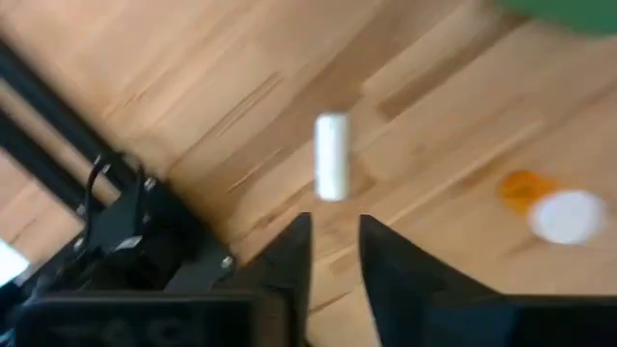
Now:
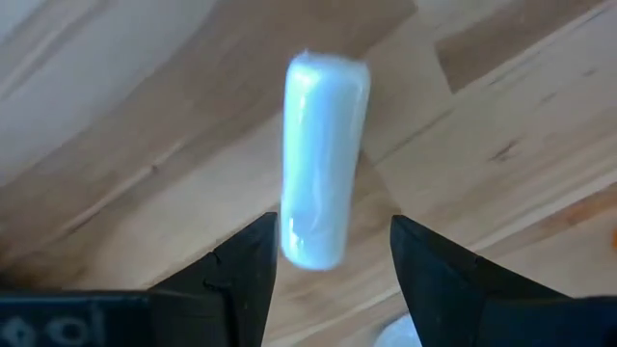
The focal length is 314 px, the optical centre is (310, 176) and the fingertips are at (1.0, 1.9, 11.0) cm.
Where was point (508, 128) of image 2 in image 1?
[416, 137]
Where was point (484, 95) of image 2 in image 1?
[401, 124]
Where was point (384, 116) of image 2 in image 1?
[358, 135]
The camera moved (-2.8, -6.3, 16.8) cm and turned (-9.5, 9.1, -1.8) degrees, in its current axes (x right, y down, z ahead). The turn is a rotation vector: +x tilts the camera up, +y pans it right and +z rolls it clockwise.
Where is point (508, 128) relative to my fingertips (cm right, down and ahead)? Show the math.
Same point in image 1: (416, 137)
Lens distortion: small
Corrected for the turn = (416, 137) rotated by (9.5, -9.1, 1.8) degrees = (367, 88)
Disparity in x = 367 − 508 = -141 px
Pixels from centre = 367 − 310 = 57 px
Depth = (focal length × move right − pixels from centre × move ahead) ÷ disparity = (314 × (-2.8) − 57 × 16.8) ÷ (-141) = (-879.2 − 957.6) ÷ (-141) = -1836.8 ÷ (-141) = 13.0 cm
Right of the camera = (x − centre x) × depth ÷ focal length = (508 − 310) × 13.0 ÷ 314 = 8.2 cm
Down from the camera = (y − centre y) × depth ÷ focal length = (128 − 176) × 13.0 ÷ 314 = -2.0 cm
Offset = (right, down, depth) − fingertips = (8.2, -2.0, 13.0) − (1.0, 1.9, 11.0) = (7.2, -3.9, 2.0) cm
Between the fingers? no
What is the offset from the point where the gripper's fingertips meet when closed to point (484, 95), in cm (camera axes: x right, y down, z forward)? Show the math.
Same point in image 1: (401, 124)
Lens distortion: small
Corrected for the turn = (401, 124) rotated by (9.5, -9.1, 1.8) degrees = (354, 73)
Disparity in x = 354 − 484 = -130 px
Pixels from centre = 354 − 310 = 44 px
Depth = (focal length × move right − pixels from centre × move ahead) ÷ disparity = (314 × (-2.8) − 44 × 16.8) ÷ (-130) = (-879.2 − 739.2) ÷ (-130) = -1618.4 ÷ (-130) = 12.4 cm
Right of the camera = (x − centre x) × depth ÷ focal length = (484 − 310) × 12.4 ÷ 314 = 6.9 cm
Down from the camera = (y − centre y) × depth ÷ focal length = (95 − 176) × 12.4 ÷ 314 = -3.2 cm
Offset = (right, down, depth) − fingertips = (6.9, -3.2, 12.4) − (1.0, 1.9, 11.0) = (5.9, -5.1, 1.4) cm
Between the fingers? no
